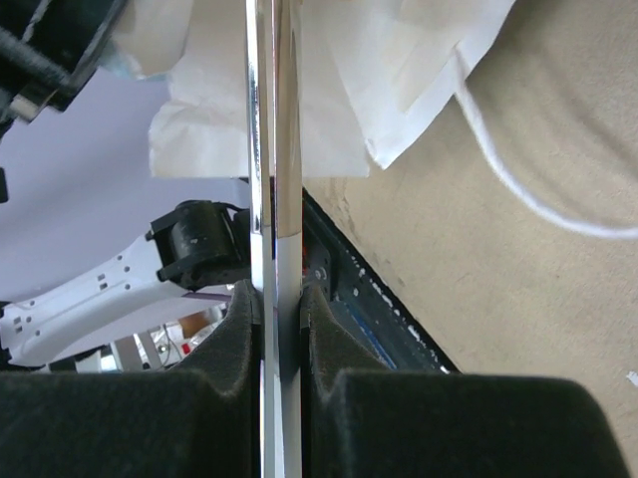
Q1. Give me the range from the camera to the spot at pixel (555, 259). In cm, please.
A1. About 19.0 centimeters.

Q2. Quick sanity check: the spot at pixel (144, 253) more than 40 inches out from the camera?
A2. Nope.

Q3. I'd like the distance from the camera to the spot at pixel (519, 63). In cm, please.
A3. About 17.7 centimeters.

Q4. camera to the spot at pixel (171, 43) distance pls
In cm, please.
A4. About 18.8 centimeters.

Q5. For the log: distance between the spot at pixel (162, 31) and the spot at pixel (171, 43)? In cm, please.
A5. About 0.6 centimeters.

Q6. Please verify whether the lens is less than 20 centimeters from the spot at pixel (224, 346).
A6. Yep.

